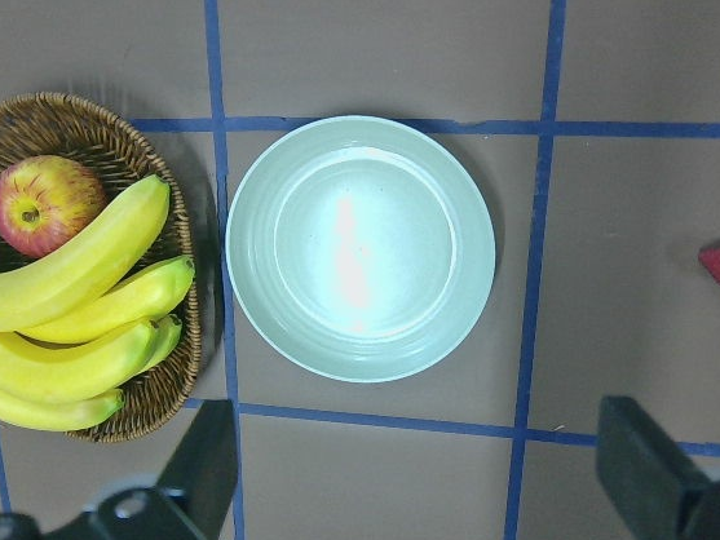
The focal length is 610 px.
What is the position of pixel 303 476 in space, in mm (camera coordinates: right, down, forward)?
(-49, 179, 526)

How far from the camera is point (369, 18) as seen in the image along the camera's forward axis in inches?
16.36

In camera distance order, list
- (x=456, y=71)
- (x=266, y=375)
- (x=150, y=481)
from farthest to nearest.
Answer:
(x=150, y=481) → (x=266, y=375) → (x=456, y=71)

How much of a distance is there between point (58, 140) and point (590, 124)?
15.43 inches

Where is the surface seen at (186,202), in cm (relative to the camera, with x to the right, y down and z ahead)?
(-13.6, -5.3, 47.6)

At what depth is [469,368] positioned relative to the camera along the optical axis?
47.1 centimetres

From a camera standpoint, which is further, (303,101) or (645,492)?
(303,101)

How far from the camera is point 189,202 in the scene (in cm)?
47.6

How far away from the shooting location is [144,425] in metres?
0.49

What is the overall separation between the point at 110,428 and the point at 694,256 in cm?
46.9

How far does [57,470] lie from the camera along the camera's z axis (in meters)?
0.57

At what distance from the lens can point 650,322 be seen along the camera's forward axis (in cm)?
43.6

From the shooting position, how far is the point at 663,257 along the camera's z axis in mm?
422

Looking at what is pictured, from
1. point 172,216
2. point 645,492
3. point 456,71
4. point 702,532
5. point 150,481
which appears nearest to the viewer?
point 702,532

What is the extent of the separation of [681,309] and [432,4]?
278 millimetres

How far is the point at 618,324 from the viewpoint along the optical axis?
0.44 meters

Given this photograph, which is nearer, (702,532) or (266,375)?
(702,532)

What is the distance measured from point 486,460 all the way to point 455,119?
272 mm

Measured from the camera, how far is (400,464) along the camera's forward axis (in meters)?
0.51

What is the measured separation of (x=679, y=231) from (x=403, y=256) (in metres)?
0.19

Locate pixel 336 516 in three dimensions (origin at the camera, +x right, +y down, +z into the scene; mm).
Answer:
(-20, 216, 531)

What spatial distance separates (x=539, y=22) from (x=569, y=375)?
0.838ft

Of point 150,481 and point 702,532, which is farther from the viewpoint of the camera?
point 150,481
